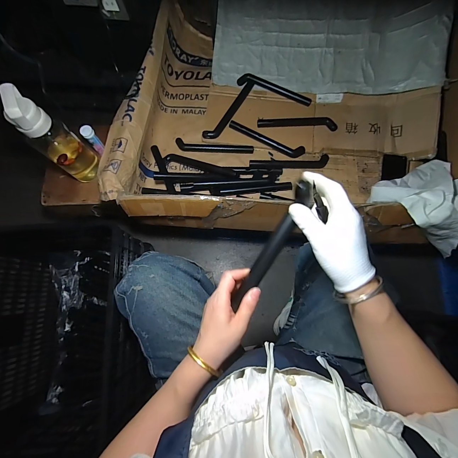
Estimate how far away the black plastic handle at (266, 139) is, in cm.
75.5
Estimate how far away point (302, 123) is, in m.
0.762
